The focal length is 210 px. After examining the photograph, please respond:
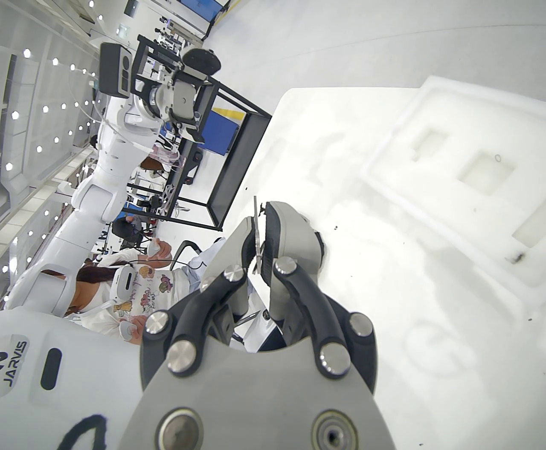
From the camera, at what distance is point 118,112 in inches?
15.42

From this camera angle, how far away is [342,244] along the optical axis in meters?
0.425

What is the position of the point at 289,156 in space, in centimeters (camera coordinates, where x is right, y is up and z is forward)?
(7.2, 18.6, 61.7)

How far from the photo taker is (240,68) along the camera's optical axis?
104.63 inches

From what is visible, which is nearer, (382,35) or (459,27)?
(459,27)

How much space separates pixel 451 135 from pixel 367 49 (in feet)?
4.225

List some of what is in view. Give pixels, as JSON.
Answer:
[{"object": "key", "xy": [256, 212]}]

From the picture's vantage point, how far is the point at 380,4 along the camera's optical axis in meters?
1.132

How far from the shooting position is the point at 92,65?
4713 millimetres

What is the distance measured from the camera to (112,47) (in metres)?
0.257

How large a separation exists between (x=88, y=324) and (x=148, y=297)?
0.702 feet

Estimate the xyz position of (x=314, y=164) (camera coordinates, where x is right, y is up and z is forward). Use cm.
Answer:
(12.7, 14.0, 53.3)

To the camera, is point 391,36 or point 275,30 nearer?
point 391,36

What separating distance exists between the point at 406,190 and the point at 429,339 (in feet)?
0.746

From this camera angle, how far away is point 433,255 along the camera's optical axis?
300 mm

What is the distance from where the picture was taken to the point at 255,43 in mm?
2492

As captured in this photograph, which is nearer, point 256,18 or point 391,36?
point 391,36

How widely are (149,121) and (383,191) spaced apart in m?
0.469
